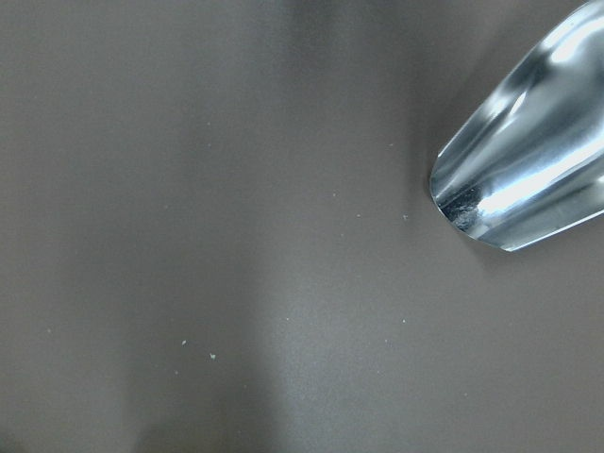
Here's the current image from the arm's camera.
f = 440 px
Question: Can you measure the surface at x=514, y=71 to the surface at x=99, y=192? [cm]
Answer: Around 24.1 centimeters, point to point.

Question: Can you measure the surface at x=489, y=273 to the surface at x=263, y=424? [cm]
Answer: Around 16.6 centimeters, point to point.

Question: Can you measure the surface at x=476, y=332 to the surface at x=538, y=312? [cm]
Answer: Around 3.9 centimeters, point to point.

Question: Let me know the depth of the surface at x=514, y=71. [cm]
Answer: 23.3 centimeters, roughly.

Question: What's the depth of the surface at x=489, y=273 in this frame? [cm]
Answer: Estimated at 25.8 centimeters.

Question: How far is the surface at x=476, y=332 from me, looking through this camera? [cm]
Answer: Close to 26.3 centimeters.

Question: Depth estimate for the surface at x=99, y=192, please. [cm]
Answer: About 25.4 centimeters from the camera.

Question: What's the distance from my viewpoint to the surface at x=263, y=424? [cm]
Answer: It's 27.2 centimeters away.

